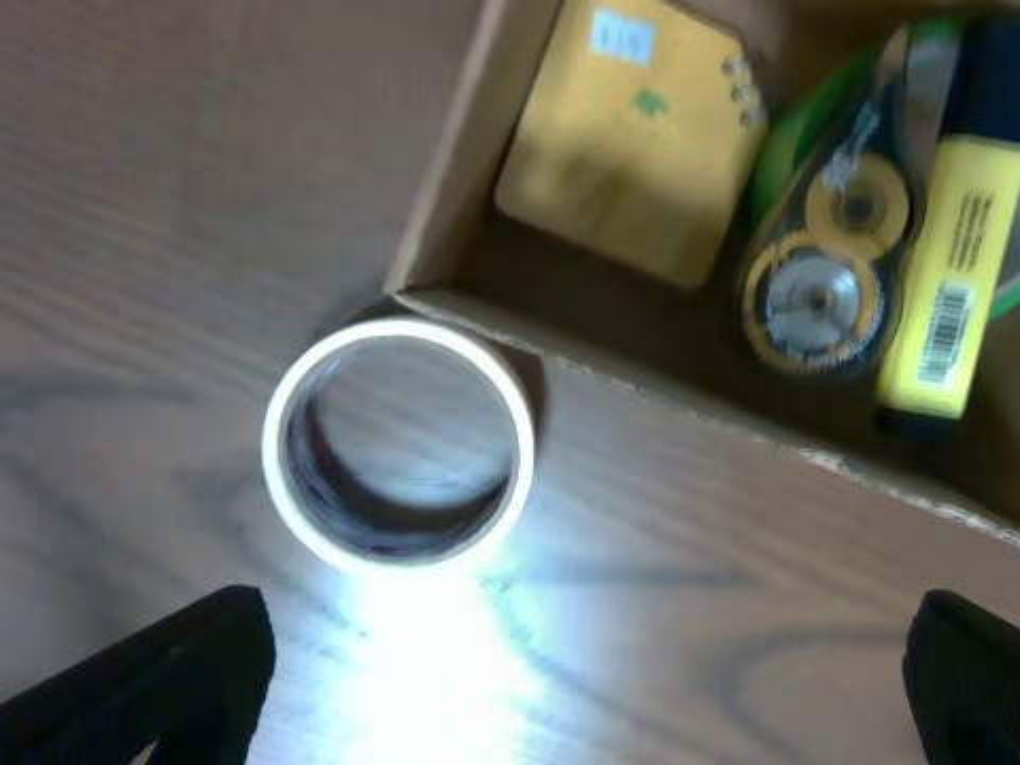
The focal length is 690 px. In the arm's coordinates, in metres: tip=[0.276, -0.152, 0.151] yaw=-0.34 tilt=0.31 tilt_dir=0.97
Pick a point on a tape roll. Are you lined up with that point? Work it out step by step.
Tape roll: at (358, 542)
Going straight down, the gripper lands at: (544, 407)
Offset right in the image ≈ -0.066 m
Offset up in the image ≈ -0.045 m
Image right, in the arm's axes = (cos(yaw), sin(yaw)) = (cos(-0.34), sin(-0.34)) = (0.943, -0.333)
Image up, in the arm's axes = (-sin(yaw), cos(yaw)) = (0.333, 0.943)
Move = offset right · image right + offset up · image up = -0.066 · (0.943, -0.333) + (-0.045) · (0.333, 0.943) = (-0.077, -0.020) m
Goal = tip + move = (0.276, -0.152) + (-0.077, -0.020) = (0.199, -0.172) m
Length of the move = √((-0.077)² + (-0.020)²) = 0.080 m
Lined up (within 0.02 m)? 0.080 ≥ 0.02, so no
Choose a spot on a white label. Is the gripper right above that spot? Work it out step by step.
White label: at (623, 35)
Going straight down, the gripper lands at: (544, 407)
Offset right in the image ≈ 0.026 m
Offset up in the image ≈ 0.127 m
Image right, in the arm's axes = (cos(yaw), sin(yaw)) = (cos(-0.34), sin(-0.34)) = (0.943, -0.333)
Image up, in the arm's axes = (-sin(yaw), cos(yaw)) = (0.333, 0.943)
Move = offset right · image right + offset up · image up = 0.026 · (0.943, -0.333) + 0.127 · (0.333, 0.943) = (0.067, 0.111) m
Goal = tip + move = (0.276, -0.152) + (0.067, 0.111) = (0.343, -0.041) m
Length of the move = √(0.067² + 0.111²) = 0.130 m
Lined up (within 0.02 m)? 0.130 ≥ 0.02, so no
